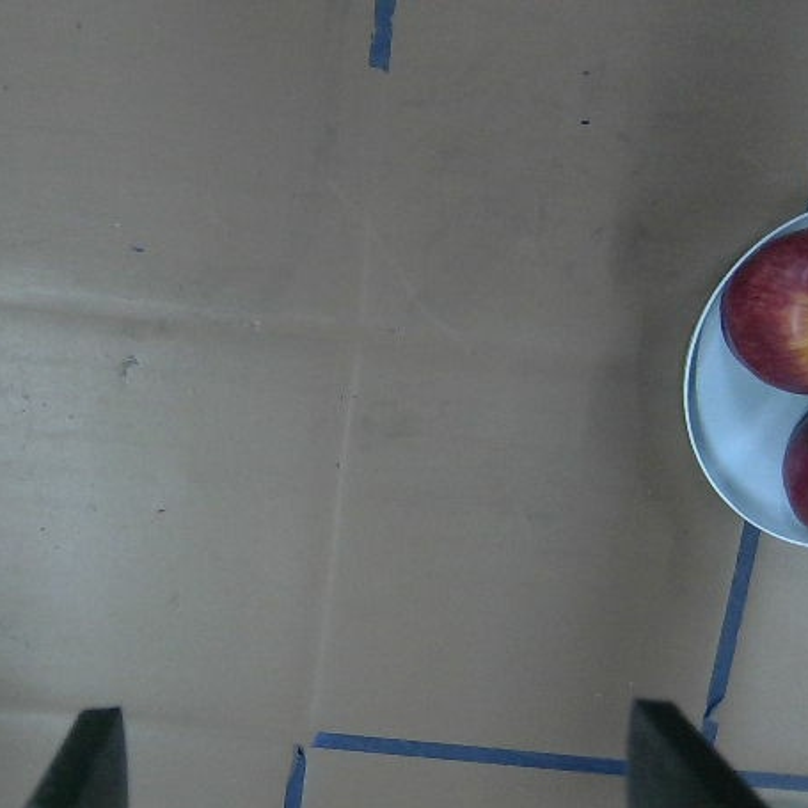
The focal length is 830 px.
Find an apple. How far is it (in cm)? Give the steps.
Position in the image: (798, 302)
Edges: (798, 231), (798, 391)
Size in pixels = 391 − 231 = 160 px
Real size ≈ 7.5 cm
Distance from the camera = focal length × real size ÷ size in pixels = 830 × 7.5 ÷ 160 = 38.9 cm
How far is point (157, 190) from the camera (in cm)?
42.9
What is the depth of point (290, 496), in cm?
45.6
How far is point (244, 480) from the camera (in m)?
0.454
